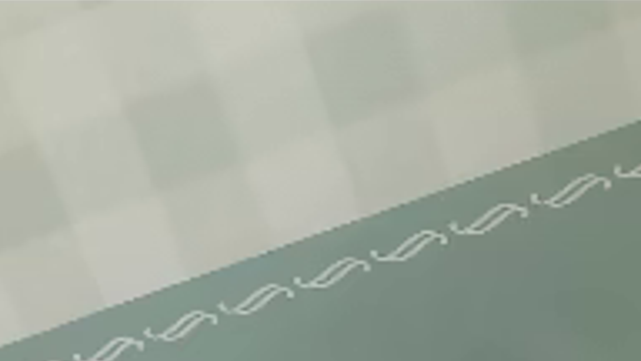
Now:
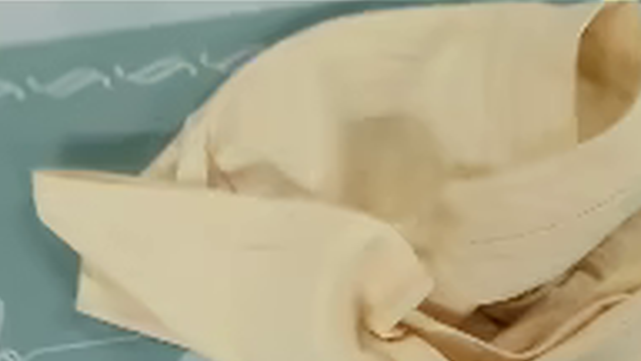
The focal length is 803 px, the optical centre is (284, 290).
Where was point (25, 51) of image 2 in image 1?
out of view
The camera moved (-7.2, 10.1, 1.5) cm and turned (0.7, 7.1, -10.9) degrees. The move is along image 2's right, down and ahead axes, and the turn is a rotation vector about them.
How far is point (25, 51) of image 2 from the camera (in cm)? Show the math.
In image 1: out of view, so can't triangulate
Depth by eye ≈ 32.6 cm
